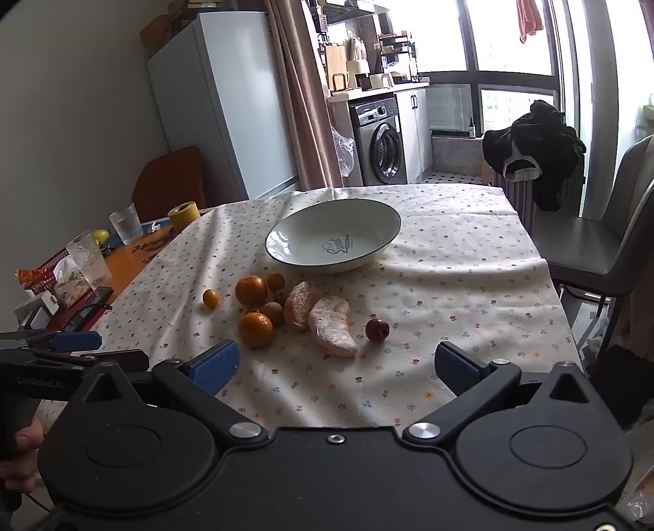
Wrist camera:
### What's the depth of point (246, 433) in this frame in cm? Round it. Answer in JSON.
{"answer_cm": 5}

### Please tell me the depth of point (530, 226) as seen from the camera. In cm, please. Round it. Answer in JSON.
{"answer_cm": 117}

### As seen in the photo, which lies farther from the camera: point (129, 162) or point (415, 299)? Answer in JSON.
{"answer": "point (129, 162)"}

### closest to cam between point (406, 162) and point (551, 128)? Answer in JSON.
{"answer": "point (551, 128)"}

